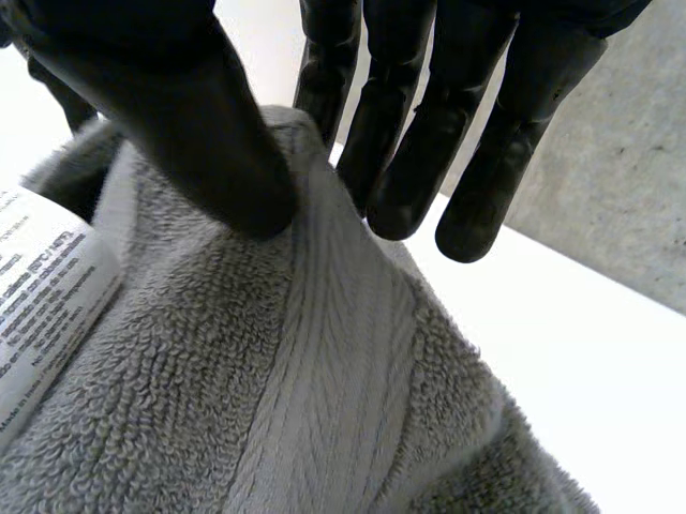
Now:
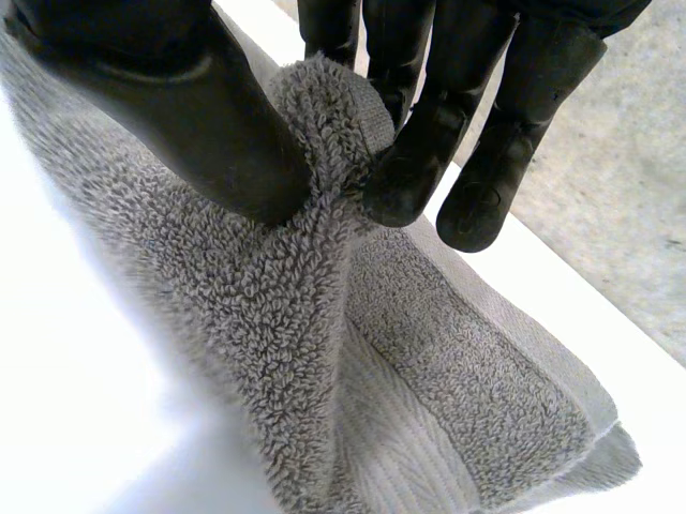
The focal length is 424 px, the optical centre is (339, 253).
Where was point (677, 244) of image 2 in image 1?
out of view
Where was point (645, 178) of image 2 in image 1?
out of view
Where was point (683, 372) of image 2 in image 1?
out of view
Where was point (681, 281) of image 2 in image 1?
out of view
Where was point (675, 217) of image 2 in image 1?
out of view
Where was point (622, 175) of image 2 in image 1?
out of view
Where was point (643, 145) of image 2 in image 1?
out of view
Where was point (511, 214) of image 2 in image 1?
[677, 312]
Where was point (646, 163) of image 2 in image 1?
out of view
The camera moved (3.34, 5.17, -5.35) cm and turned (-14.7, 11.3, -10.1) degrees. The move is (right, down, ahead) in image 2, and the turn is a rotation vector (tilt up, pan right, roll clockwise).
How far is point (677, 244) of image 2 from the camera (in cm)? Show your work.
Match in image 1: out of view, so can't triangulate
Depth by eye ~ 52.4 cm
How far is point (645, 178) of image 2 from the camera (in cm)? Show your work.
Match in image 1: out of view, so can't triangulate
Depth by eye ~ 53.1 cm
